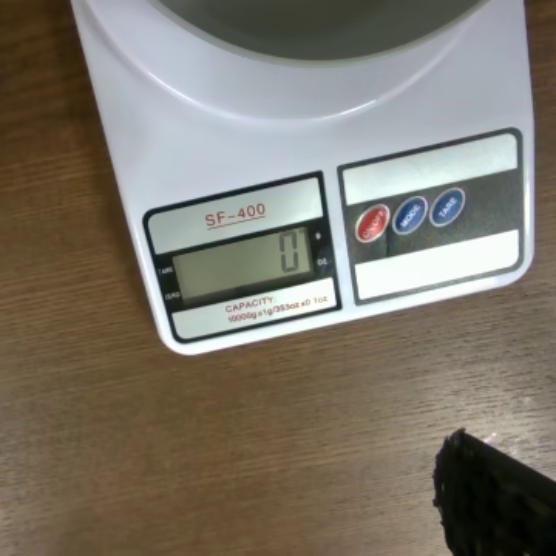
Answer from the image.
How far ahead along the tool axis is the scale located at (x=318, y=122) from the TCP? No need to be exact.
11 cm

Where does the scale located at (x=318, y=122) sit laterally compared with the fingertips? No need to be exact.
Right 4 cm

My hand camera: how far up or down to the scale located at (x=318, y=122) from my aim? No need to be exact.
Up 4 cm

